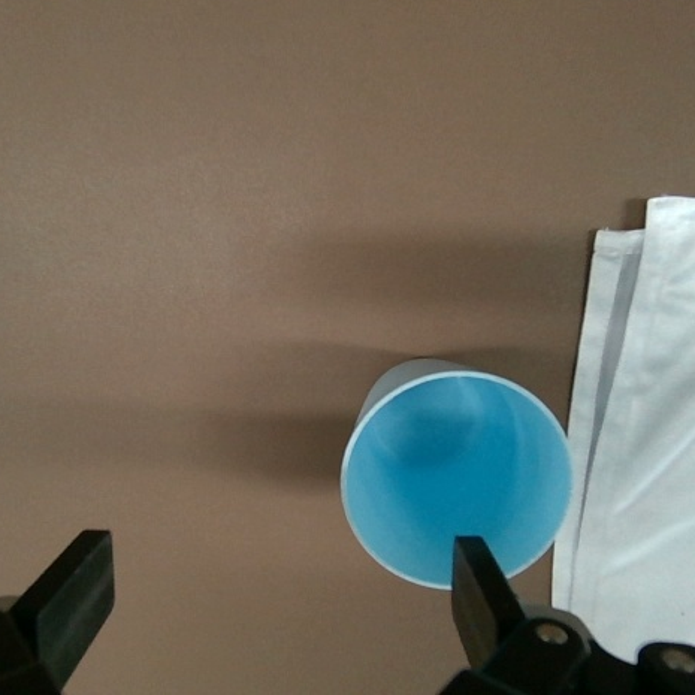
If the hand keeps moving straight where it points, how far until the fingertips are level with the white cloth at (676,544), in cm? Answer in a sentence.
Moving straight along its axis, the tool tip reaches the level of the white cloth at (676,544) after 10.9 centimetres.
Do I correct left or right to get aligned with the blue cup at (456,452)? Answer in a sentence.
In this image, the blue cup at (456,452) sits on the gripper's right.
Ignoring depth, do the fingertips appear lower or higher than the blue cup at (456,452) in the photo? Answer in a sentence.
In the photo, the fingertips appear lower than the blue cup at (456,452).
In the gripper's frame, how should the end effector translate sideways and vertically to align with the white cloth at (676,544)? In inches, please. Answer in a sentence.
The alignment correction needed for the white cloth at (676,544) in the tool frame is 7.1 inches right and 1.8 inches down.
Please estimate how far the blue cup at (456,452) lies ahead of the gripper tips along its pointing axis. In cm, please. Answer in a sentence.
Moving straight along its axis, the tool tip reaches the level of the blue cup at (456,452) after 11.1 centimetres.
